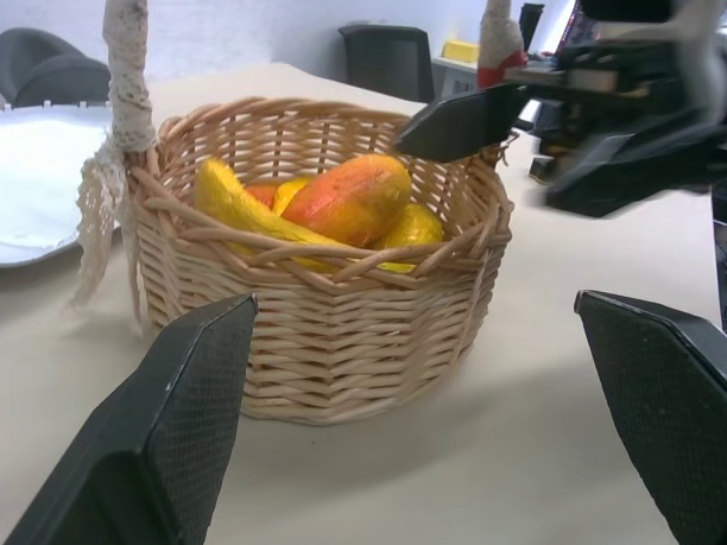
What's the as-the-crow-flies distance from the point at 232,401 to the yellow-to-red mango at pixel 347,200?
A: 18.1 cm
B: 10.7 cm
A: 18.1 cm
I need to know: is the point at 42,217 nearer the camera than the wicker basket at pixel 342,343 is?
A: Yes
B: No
B: No
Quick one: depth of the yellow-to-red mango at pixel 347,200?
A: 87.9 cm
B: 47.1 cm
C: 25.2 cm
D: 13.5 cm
C: 25.2 cm
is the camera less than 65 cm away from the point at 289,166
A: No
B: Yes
B: Yes
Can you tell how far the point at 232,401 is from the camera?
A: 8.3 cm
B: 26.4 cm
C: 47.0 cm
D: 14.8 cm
A: 8.3 cm
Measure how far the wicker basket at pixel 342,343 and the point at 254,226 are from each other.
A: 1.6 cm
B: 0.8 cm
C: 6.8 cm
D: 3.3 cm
C: 6.8 cm
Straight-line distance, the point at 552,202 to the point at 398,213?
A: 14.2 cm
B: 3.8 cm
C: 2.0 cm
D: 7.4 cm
A: 14.2 cm
